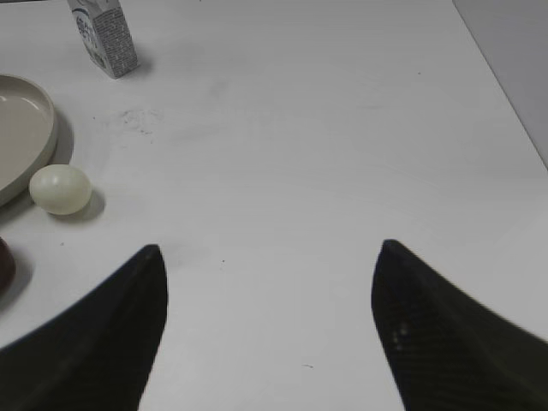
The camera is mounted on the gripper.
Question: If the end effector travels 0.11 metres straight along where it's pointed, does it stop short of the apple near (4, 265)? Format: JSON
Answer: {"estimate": true}

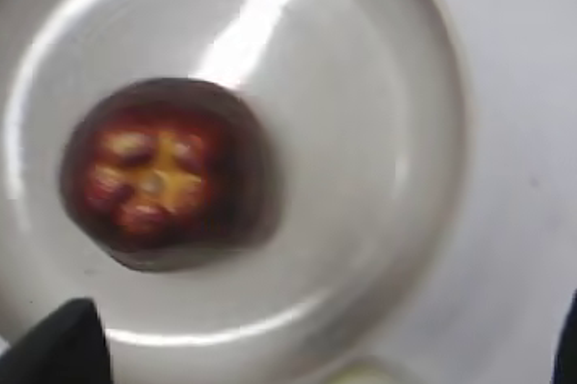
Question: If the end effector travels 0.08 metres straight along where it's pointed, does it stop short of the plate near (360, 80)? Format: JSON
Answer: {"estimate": true}

